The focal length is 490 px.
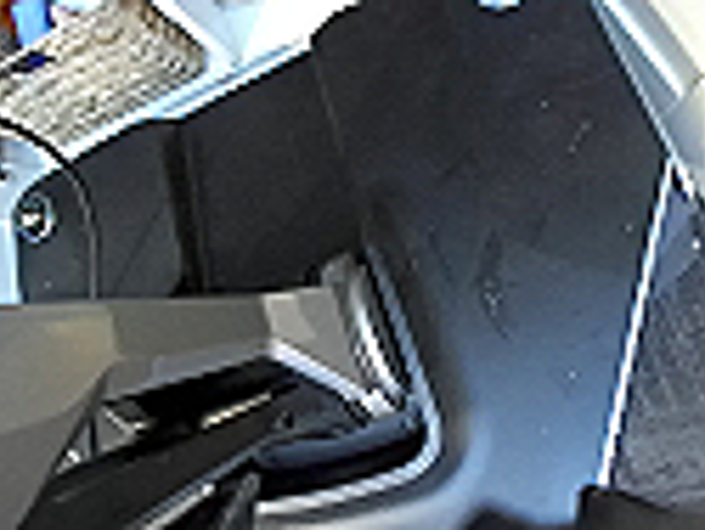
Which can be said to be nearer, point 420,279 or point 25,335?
point 25,335

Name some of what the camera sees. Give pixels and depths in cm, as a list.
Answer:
- woven basket (76,64): 60.3 cm

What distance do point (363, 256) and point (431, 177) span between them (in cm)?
9.4

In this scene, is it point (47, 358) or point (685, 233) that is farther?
point (685, 233)

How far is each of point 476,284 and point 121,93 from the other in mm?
577

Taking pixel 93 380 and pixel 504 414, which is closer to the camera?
pixel 93 380

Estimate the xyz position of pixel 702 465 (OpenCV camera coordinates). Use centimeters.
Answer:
(42.9, 24.6, 61.8)

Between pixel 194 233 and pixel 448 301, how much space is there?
27.5cm

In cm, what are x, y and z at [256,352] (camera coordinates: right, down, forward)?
(-4.7, 4.3, 23.9)

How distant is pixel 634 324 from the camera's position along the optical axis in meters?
0.356

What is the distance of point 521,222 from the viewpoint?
39.2 centimetres

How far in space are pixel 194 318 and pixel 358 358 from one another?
14.7cm

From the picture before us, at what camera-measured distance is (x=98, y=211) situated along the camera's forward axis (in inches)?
20.90

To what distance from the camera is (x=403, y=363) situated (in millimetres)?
371

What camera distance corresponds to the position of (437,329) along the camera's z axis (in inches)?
15.62

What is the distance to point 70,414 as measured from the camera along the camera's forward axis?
12.6 cm

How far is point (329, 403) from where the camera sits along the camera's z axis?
0.299 meters

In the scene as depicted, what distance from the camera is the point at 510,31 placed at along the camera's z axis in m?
0.416
